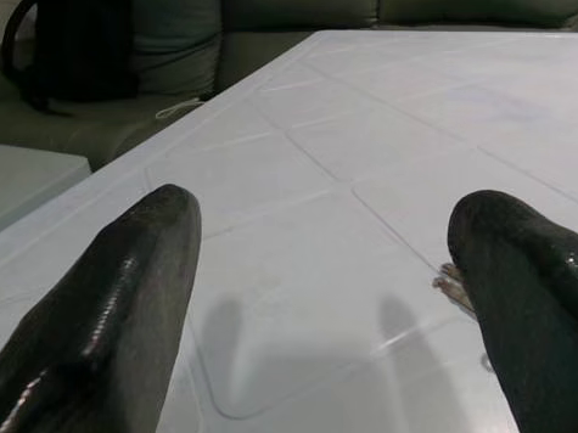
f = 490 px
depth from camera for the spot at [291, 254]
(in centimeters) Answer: 24.0 centimeters
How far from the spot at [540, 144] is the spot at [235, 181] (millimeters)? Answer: 220 millimeters
